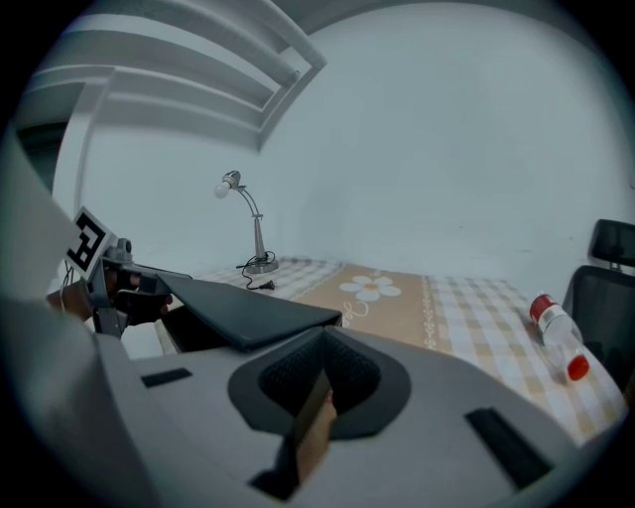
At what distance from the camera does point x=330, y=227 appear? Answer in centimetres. Roughly 66.3 centimetres.
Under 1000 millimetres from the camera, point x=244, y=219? yes
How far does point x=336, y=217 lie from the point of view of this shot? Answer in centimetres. Estimated at 64.1 centimetres.
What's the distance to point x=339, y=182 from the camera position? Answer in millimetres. I'd estimate 602 millimetres.
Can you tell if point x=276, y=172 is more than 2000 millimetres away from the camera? no
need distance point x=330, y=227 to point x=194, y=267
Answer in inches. Around 27.0 inches.
